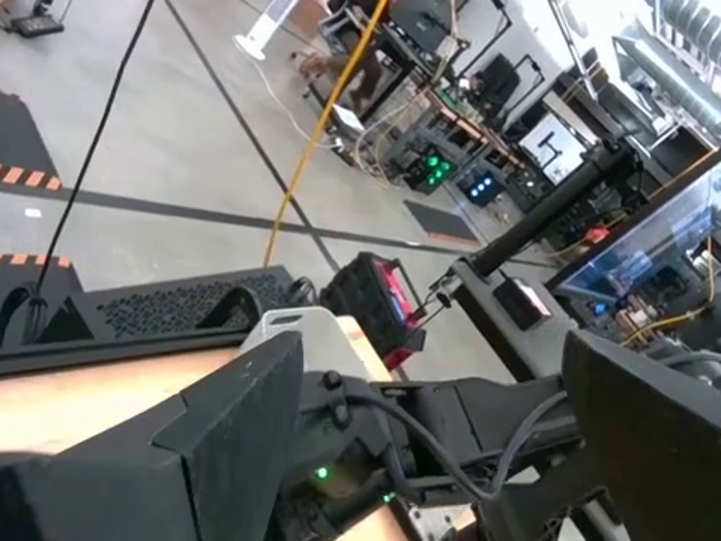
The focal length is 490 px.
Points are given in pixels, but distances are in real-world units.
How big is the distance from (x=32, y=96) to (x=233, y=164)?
0.998 m

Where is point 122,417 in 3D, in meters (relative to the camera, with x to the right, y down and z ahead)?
(-0.218, 0.135, 0.458)

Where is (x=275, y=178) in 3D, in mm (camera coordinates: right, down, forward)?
(-520, -571, 3055)

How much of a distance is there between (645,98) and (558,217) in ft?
13.933

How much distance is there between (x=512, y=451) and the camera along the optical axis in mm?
306

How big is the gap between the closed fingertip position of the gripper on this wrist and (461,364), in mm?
3056

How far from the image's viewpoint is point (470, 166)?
533.9 cm

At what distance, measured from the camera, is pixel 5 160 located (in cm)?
170.7

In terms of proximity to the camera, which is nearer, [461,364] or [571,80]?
[461,364]

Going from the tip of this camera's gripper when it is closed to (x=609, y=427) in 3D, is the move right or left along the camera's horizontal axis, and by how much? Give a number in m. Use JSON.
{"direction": "right", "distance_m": 0.029}

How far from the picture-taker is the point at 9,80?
6.577 feet

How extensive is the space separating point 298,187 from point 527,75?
2994 millimetres

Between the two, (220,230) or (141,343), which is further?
(220,230)

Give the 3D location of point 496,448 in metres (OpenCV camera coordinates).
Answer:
(0.088, 0.115, 0.308)

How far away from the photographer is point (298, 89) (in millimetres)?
4535

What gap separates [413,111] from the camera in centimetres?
461.8

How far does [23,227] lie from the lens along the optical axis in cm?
157.9

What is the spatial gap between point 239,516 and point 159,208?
224.0cm

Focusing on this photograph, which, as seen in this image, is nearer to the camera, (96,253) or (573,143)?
(96,253)

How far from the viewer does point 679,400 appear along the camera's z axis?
0.069 m

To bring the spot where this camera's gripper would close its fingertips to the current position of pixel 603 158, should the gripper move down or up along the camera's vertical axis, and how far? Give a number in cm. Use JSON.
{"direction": "up", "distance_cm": 23.9}

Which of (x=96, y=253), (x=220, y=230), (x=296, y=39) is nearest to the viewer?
(x=96, y=253)

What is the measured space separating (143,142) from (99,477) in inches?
103.18

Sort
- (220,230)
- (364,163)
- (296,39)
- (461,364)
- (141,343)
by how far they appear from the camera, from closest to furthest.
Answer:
(141,343) → (220,230) → (461,364) → (364,163) → (296,39)

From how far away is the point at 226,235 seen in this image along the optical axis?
7.621 ft

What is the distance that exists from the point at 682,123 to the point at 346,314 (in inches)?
149.14

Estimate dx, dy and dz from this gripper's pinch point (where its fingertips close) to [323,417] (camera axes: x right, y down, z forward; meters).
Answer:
(-0.037, 0.062, 0.166)
